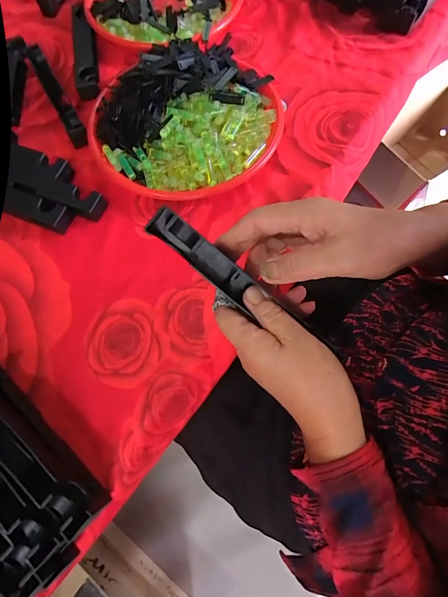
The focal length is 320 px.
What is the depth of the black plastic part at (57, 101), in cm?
46.6
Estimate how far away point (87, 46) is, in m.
0.487
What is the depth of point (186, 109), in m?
0.389
